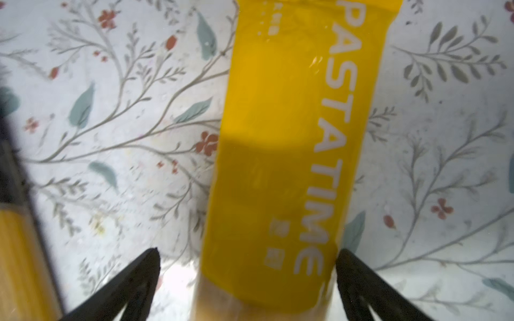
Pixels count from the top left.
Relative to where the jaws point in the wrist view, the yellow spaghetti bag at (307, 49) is four inches up.
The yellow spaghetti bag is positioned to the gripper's right.
